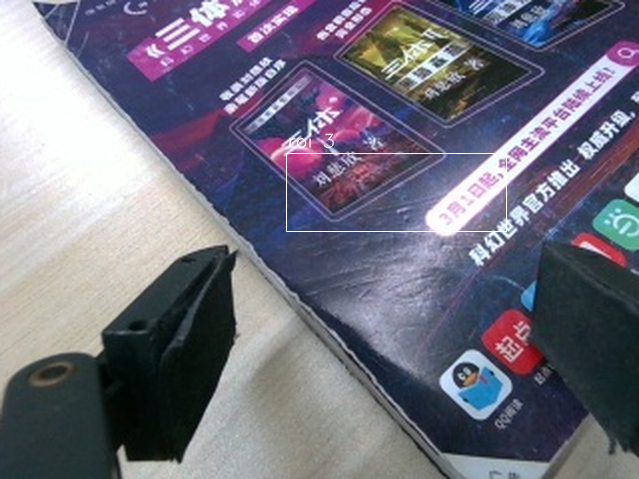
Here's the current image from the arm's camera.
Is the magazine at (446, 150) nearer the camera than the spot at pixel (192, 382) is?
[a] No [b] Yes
a
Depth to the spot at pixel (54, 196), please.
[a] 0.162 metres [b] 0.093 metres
a
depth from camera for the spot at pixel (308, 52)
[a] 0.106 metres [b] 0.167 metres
b
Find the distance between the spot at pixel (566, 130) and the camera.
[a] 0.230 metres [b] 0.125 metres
b
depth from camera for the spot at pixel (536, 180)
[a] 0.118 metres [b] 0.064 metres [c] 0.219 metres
a
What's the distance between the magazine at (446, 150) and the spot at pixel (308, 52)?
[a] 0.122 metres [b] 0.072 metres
b
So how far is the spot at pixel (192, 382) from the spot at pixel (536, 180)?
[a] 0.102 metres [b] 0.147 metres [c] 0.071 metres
a
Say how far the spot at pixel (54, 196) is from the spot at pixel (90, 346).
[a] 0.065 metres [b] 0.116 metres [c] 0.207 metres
a
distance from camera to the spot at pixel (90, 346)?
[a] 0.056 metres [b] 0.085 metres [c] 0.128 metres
c
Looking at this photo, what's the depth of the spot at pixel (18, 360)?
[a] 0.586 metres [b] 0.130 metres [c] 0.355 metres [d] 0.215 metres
b
